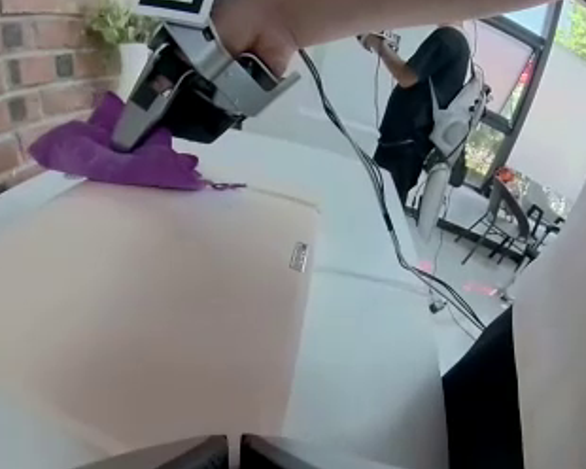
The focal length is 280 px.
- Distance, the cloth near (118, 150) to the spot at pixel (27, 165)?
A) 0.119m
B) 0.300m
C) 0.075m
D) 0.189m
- B
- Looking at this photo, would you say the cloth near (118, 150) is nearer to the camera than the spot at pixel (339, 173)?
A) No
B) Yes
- B
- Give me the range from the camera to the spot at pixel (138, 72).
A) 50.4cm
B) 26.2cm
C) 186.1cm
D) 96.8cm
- A
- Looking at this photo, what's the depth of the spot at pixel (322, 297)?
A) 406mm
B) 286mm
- B
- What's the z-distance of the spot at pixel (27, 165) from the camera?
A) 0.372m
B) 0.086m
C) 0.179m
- A
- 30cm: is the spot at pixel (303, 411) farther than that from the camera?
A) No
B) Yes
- A
